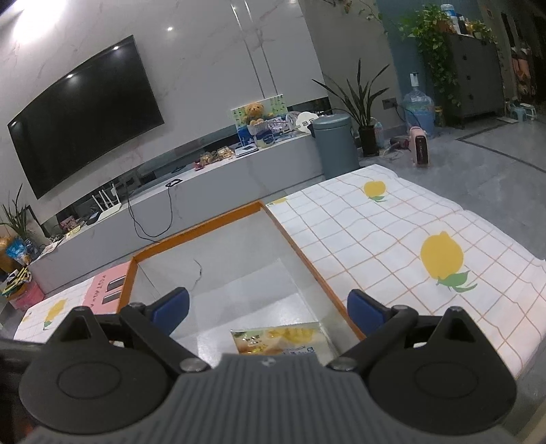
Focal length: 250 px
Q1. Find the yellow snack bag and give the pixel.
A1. 280,338

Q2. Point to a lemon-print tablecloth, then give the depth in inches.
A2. 410,246, 13.6 in

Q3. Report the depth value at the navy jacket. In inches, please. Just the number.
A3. not in this picture

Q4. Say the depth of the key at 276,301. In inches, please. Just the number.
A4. no key visible

